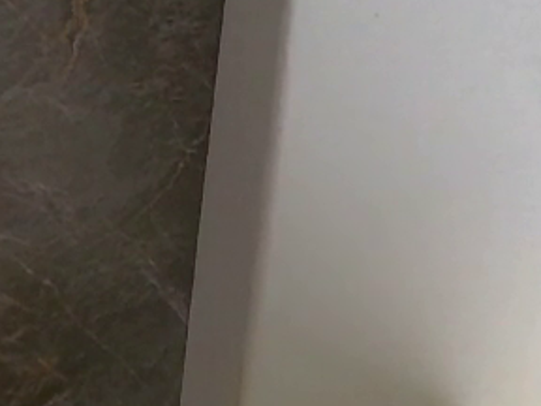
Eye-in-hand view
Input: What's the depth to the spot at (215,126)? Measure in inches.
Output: 4.5 in
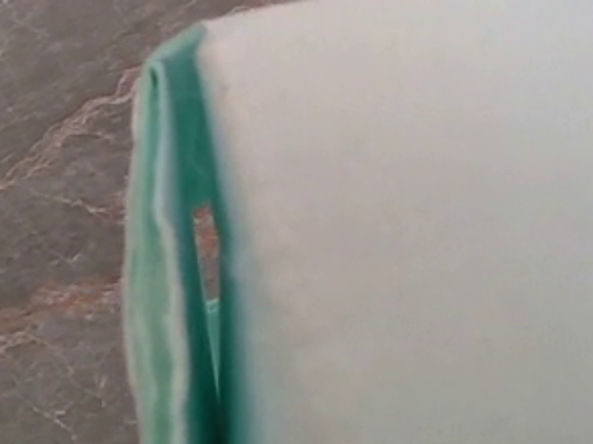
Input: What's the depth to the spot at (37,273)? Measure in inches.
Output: 6.4 in
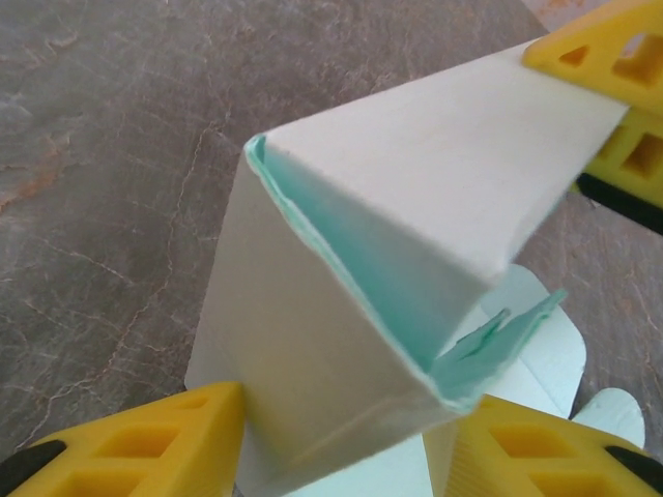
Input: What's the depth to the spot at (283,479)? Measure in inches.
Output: 3.7 in
